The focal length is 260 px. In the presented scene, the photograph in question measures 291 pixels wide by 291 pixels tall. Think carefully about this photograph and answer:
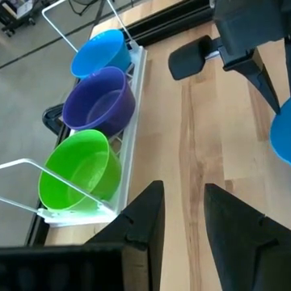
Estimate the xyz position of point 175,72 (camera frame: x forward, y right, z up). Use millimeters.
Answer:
(264, 31, 74)

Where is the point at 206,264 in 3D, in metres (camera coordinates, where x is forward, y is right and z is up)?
(0.264, 0.063, -0.123)

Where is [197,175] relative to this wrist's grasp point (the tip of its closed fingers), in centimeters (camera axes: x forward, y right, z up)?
(21.5, 4.8, -1.7)

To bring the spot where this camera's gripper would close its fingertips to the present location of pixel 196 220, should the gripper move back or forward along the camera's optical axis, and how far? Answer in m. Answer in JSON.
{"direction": "forward", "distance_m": 0.186}

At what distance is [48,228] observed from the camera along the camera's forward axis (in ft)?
1.319

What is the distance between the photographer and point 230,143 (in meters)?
0.322

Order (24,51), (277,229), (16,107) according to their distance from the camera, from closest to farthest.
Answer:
(277,229) → (16,107) → (24,51)

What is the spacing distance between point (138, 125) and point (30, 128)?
2.177m

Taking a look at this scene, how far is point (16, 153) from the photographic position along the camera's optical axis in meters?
2.242

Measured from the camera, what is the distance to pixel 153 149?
1.251 ft

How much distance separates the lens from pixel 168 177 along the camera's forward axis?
0.343 m

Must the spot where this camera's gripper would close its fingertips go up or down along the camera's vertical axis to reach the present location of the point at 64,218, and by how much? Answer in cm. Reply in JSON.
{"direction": "down", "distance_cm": 8.2}

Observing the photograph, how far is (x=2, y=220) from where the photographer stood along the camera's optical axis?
6.180 feet

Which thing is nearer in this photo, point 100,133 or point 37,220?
point 100,133

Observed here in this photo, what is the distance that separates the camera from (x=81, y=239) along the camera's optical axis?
14.22 inches

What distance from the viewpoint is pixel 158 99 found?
43.2 cm

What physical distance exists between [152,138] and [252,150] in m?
0.147

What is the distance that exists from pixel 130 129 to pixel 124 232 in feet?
1.146

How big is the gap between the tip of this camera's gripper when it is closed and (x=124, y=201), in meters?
0.256

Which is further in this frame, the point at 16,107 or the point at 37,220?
the point at 16,107

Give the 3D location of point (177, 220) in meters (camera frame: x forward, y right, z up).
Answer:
(0.305, 0.038, -0.089)

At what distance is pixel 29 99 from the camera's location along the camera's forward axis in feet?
8.684

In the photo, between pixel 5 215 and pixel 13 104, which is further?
pixel 13 104

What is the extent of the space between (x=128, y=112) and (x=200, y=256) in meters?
0.228

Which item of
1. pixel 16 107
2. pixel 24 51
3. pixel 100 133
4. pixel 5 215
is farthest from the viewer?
pixel 24 51

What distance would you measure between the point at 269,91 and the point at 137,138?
0.210 metres

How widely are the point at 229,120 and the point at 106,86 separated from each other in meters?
0.222
